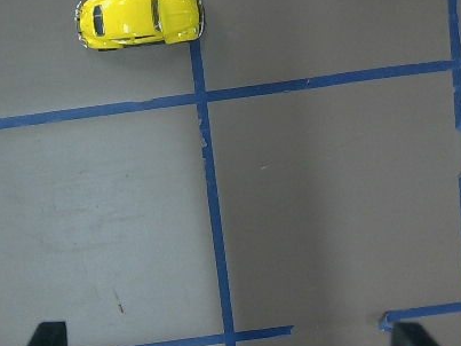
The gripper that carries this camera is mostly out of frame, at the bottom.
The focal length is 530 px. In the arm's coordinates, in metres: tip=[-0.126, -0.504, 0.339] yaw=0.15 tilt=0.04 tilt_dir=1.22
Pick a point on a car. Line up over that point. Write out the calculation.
Car: pixel (141, 18)
Where the gripper would land: (192, 175)
Offset right in the image ≈ -0.042 m
Offset up in the image ≈ 0.142 m
Image right, in the arm's axes = (cos(yaw), sin(yaw)) = (cos(0.15), sin(0.15)) = (0.989, 0.149)
Image up, in the arm's axes = (-sin(yaw), cos(yaw)) = (-0.149, 0.989)
Move = offset right × image right + offset up × image up = -0.042 × (0.989, 0.149) + 0.142 × (-0.149, 0.989) = (-0.063, 0.134) m
Goal = tip + move = (-0.126, -0.504) + (-0.063, 0.134) = (-0.189, -0.370) m
Distance to move = √((-0.063)² + 0.134²) = 0.148 m
Already lined up (within 0.02 m)? 0.148 ≥ 0.02, so no
